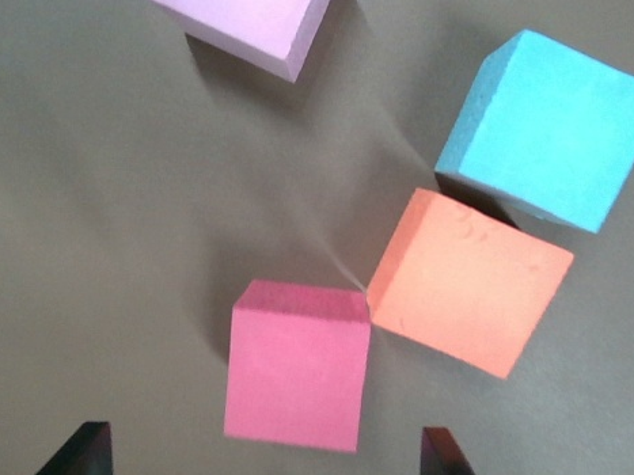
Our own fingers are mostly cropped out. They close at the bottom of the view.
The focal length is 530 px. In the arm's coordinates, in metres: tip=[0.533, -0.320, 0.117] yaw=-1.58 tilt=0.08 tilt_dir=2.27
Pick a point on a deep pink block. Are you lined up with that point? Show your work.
Deep pink block: pixel (300, 363)
Going straight down, the gripper lands at: (285, 379)
Offset right in the image ≈ 0.007 m
Offset up in the image ≈ 0.007 m
Image right, in the arm's axes = (cos(yaw), sin(yaw)) = (cos(-1.58), sin(-1.58)) = (-0.009, -1.000)
Image up, in the arm's axes = (-sin(yaw), cos(yaw)) = (1.000, -0.009)
Move = offset right × image right + offset up × image up = 0.007 × (-0.009, -1.000) + 0.007 × (1.000, -0.009) = (0.007, -0.007) m
Target = tip + move = (0.533, -0.320) + (0.007, -0.007) = (0.540, -0.327) m
Length of the move = √(0.007² + (-0.007)²) = 0.010 m
Lined up (within 0.02 m)? 0.010 < 0.02, so yes
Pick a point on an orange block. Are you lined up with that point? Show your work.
Orange block: pixel (467, 278)
Going straight down, the gripper lands at: (285, 379)
Offset right in the image ≈ 0.076 m
Offset up in the image ≈ 0.044 m
Image right, in the arm's axes = (cos(yaw), sin(yaw)) = (cos(-1.58), sin(-1.58)) = (-0.009, -1.000)
Image up, in the arm's axes = (-sin(yaw), cos(yaw)) = (1.000, -0.009)
Move = offset right × image right + offset up × image up = 0.076 × (-0.009, -1.000) + 0.044 × (1.000, -0.009) = (0.043, -0.076) m
Target = tip + move = (0.533, -0.320) + (0.043, -0.076) = (0.576, -0.396) m
Length of the move = √(0.043² + (-0.076)²) = 0.087 m
Lined up (within 0.02 m)? 0.087 ≥ 0.02, so no
